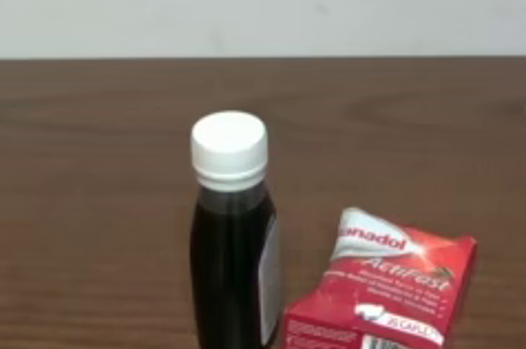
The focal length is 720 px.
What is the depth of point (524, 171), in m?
0.47
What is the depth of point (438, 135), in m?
0.51
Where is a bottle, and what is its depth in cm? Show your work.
Position in the image: (235, 266)
Edge pixels: (191, 242), (277, 236)
Size in pixels = sqrt((277 - 191)^2 + (242 - 236)^2) = 86 px
Actual size: about 3.6 cm
Distance = focal length * actual size / size in pixels = 720 * 3.6 / 86 = 30.1 cm
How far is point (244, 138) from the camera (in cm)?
27.7
